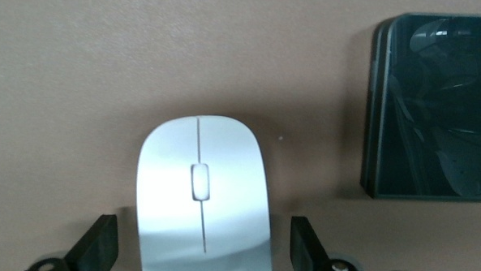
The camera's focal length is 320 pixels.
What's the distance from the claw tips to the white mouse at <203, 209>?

About 35 mm.

